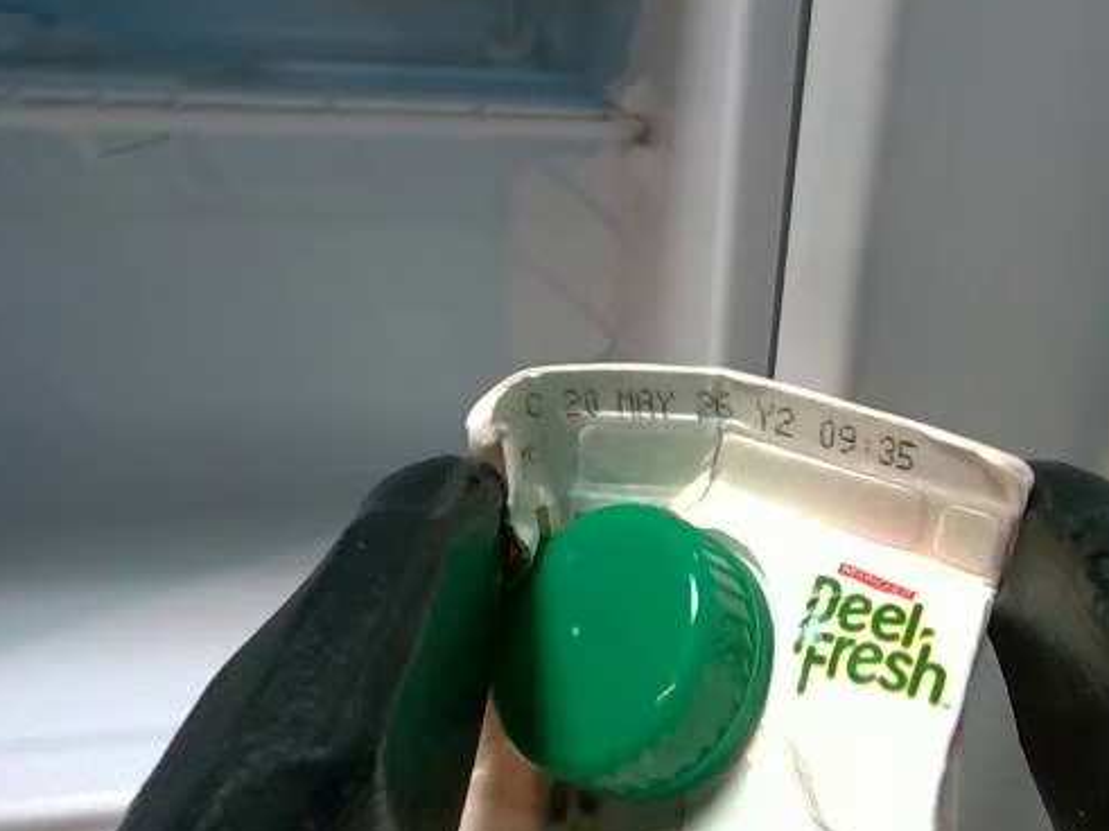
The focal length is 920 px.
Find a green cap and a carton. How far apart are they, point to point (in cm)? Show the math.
Green cap: at (629, 651), depth ≈ 8.5 cm
Carton: at (823, 692), depth ≈ 9.0 cm
Difference across the image ≈ 2.0 cm
Depth difference = 9.0 − 8.5 = 0.5 cm
Total distance = √(difference across the image² + depth difference²) = √(2.0² + 0.5²) = 2.1 cm
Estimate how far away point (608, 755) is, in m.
0.082
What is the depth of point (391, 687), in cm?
6.2
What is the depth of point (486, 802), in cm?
9.2
